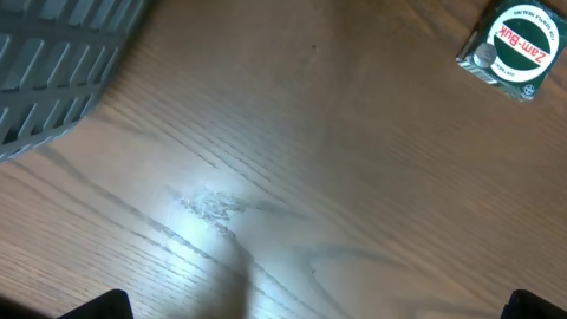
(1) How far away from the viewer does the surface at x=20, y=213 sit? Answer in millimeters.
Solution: Somewhere near 348 mm.
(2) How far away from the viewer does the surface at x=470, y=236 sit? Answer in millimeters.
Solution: Somewhere near 332 mm.
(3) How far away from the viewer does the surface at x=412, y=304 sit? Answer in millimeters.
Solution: Somewhere near 346 mm.
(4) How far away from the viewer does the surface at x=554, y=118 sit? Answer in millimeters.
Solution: Somewhere near 309 mm.
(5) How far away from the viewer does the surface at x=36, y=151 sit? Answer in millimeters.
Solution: Somewhere near 337 mm.
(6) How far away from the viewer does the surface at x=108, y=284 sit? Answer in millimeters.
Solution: Somewhere near 357 mm.
